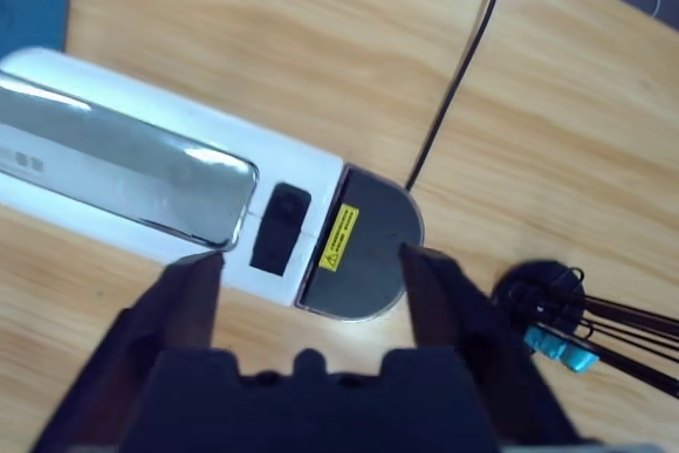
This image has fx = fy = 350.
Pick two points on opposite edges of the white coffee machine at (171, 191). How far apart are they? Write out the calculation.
True size ≈ 9.1 cm
Endpoints: (148, 257), (203, 105)
Apparent size = √((203 - 148)² + (257 - 105)²) = 162 px
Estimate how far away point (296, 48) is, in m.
0.374
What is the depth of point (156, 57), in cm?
37.3
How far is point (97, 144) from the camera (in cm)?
17.4
